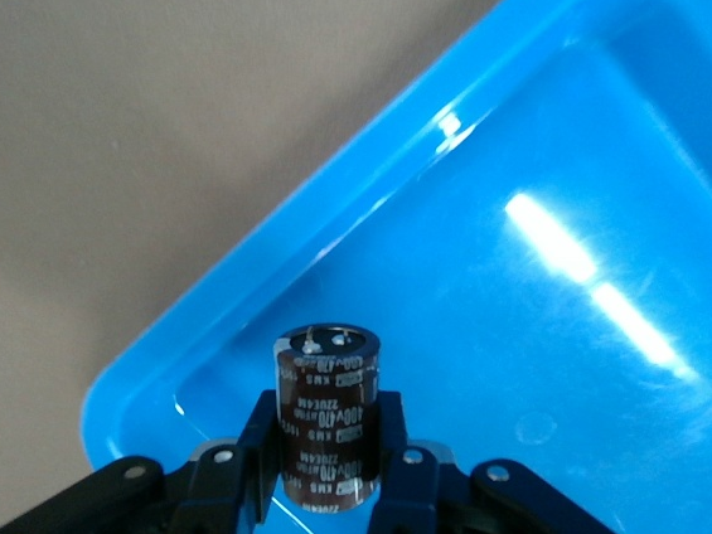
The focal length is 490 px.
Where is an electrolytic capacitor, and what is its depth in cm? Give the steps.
Position in the image: (325, 412)
Edges: (327, 324), (327, 513)
Span in pixels = 513 - 324 = 189 px
Actual span ≈ 5.2 cm
Distance from the camera = focal length * actual span / span in pixels = 490 * 5.2 / 189 = 13.5 cm
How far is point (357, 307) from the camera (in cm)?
18.9
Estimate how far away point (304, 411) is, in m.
0.130
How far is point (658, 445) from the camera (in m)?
0.200
